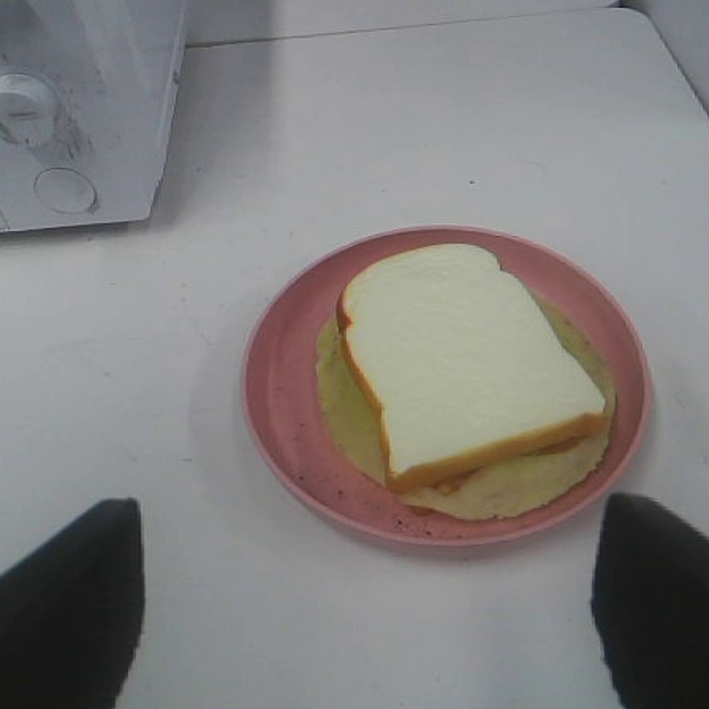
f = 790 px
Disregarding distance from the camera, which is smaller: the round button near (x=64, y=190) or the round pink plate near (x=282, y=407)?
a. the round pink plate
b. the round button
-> b
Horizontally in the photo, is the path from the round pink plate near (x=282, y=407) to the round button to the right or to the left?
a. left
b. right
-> a
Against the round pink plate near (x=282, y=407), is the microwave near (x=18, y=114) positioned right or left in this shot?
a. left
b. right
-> a
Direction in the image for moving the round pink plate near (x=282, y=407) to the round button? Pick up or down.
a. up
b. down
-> a
